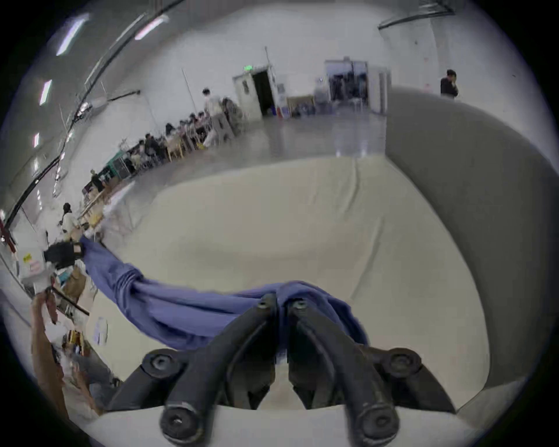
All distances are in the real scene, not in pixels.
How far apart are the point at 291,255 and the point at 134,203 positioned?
156.15 inches

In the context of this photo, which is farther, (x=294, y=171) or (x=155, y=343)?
(x=294, y=171)

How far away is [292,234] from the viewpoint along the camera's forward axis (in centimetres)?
65.7

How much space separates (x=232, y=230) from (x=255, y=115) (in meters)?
6.329

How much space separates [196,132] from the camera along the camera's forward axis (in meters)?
4.155

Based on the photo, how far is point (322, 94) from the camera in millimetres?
4434

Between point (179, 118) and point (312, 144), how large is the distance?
20.538 ft

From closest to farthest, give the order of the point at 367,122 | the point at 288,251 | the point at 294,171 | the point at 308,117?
the point at 288,251, the point at 294,171, the point at 367,122, the point at 308,117

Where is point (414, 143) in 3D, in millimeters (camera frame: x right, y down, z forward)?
(698, -412, 598)

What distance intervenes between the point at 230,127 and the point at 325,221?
446.7 cm

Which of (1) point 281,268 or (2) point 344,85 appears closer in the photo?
(1) point 281,268

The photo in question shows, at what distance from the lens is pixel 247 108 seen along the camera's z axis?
524.3 cm

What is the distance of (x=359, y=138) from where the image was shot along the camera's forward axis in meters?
2.825

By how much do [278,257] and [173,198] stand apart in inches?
42.09

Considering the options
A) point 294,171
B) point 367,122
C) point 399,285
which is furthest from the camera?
point 367,122

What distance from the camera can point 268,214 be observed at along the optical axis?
0.773 meters

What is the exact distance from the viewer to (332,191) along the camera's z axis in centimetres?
80.7

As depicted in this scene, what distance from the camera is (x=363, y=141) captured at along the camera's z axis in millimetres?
2694

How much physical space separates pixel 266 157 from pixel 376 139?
89.12 inches

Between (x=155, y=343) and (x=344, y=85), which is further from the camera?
(x=344, y=85)

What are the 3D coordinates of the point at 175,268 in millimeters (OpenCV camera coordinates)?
(-471, 204, 637)

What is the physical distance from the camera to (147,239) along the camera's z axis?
84.2 cm

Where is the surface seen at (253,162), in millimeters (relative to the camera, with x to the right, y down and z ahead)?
(-435, -1021, 2621)
